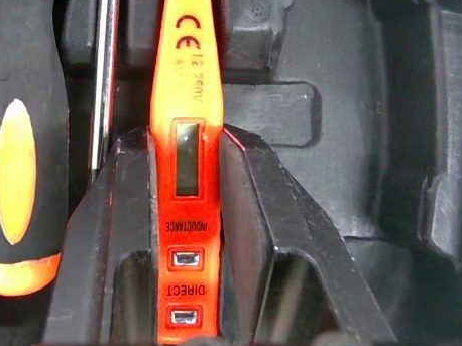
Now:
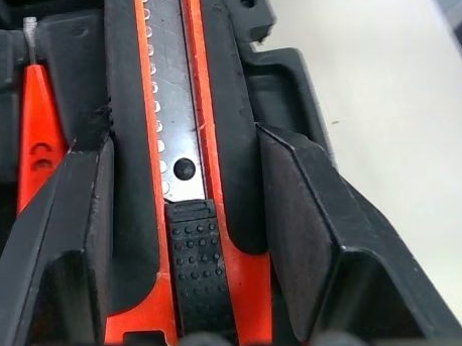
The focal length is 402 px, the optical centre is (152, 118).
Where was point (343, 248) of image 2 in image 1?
on the gripper
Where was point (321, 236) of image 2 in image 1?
on the gripper
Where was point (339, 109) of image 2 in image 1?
out of view
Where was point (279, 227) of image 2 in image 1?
on the gripper
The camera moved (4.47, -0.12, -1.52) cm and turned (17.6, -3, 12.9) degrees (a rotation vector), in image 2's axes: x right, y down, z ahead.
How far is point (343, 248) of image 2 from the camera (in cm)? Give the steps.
In image 1: it moves with the camera, so can't triangulate
Depth by eye ≈ 5.5 cm
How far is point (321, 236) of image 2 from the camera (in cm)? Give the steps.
In image 1: it moves with the camera, so can't triangulate
Depth by eye ≈ 5.9 cm
